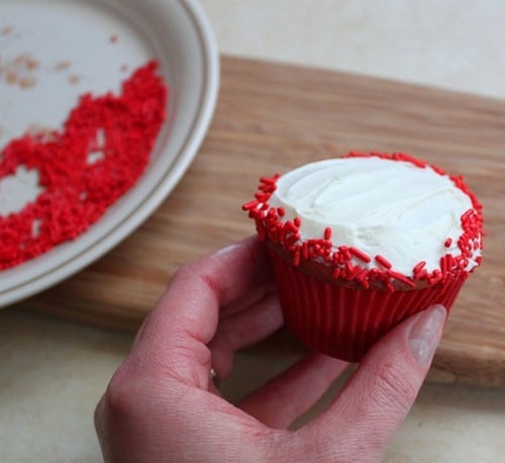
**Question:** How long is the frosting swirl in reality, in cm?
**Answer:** Approx. 6.2cm

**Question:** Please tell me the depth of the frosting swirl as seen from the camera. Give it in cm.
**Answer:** Approx. 31.3cm

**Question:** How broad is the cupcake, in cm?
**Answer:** Approx. 6.3cm

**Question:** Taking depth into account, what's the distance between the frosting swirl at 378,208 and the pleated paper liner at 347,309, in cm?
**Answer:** Approx. 3.3cm

